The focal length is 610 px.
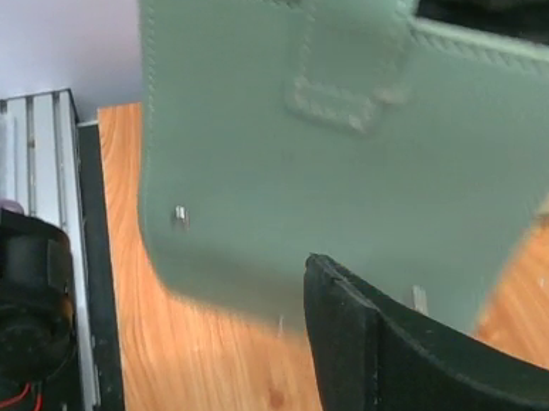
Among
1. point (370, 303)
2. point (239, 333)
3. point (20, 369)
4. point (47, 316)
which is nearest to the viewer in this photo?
point (370, 303)

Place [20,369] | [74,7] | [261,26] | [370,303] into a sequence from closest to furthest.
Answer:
[370,303]
[261,26]
[20,369]
[74,7]

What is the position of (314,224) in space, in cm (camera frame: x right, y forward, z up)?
(1.0, 16.7, -0.5)

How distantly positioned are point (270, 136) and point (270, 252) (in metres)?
0.04

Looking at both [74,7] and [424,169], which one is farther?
[74,7]

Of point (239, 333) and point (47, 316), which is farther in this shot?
point (239, 333)

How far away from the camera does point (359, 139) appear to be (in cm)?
14.5

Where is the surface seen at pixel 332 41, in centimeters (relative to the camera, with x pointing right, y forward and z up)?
(1.2, 12.9, 3.4)

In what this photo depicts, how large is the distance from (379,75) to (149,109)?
0.07 meters

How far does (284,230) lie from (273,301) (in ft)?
0.10

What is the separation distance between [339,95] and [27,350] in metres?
0.32

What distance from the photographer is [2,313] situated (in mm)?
351

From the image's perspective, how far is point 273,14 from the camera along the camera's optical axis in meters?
0.13

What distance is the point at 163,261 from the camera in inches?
7.90

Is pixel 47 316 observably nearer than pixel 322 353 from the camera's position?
No

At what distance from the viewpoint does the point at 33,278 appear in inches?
14.41

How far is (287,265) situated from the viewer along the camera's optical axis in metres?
0.18

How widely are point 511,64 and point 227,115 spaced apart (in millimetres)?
65

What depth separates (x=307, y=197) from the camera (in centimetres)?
16.2

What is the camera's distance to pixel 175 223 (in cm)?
18.8

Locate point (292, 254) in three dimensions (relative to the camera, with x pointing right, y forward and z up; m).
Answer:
(0.005, 0.177, -0.014)

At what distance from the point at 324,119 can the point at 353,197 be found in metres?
0.02

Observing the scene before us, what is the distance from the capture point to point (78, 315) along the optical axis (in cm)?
50.2
